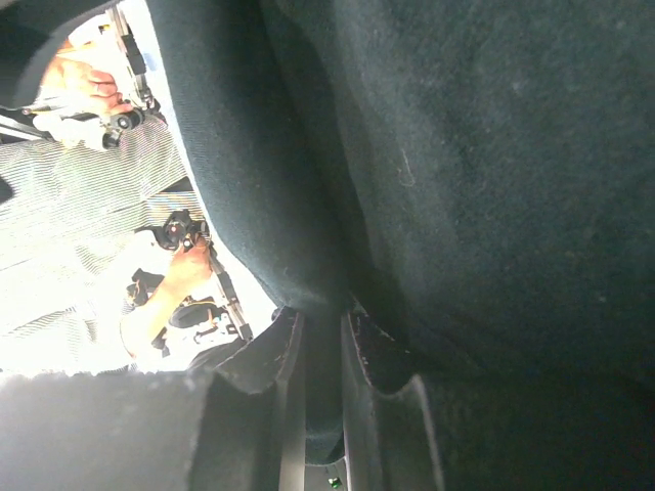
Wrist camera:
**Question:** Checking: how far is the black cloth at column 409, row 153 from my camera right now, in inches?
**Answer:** About 3.3 inches

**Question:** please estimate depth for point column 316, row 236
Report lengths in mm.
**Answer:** About 121 millimetres

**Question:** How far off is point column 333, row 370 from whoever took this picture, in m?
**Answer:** About 0.124 metres

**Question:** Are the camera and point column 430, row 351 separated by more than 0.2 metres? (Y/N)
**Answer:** N

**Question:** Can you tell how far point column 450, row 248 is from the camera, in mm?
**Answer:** About 87 millimetres

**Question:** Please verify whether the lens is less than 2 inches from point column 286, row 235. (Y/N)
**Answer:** N

